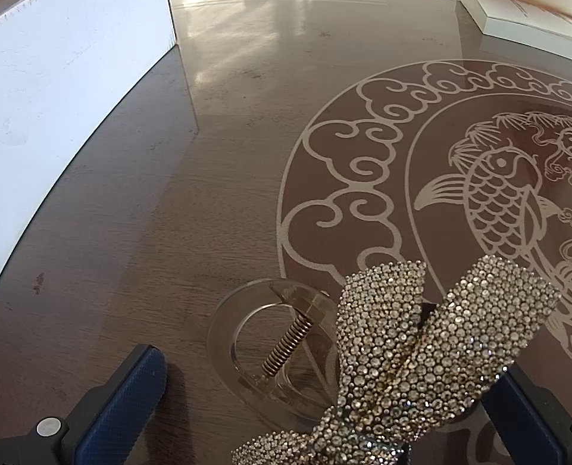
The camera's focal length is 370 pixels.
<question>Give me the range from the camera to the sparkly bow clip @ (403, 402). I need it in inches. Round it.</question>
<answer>Around 3 inches.</answer>
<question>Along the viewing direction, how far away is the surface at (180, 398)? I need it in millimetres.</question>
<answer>Maybe 111 millimetres.</answer>
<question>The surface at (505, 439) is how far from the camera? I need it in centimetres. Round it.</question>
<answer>Somewhere near 7 centimetres.</answer>
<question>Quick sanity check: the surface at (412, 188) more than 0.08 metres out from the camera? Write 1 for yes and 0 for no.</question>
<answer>1</answer>
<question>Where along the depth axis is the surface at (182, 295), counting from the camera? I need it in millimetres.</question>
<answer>The depth is 135 millimetres.</answer>
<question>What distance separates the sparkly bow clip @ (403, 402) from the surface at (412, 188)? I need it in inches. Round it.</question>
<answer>4 inches or so.</answer>
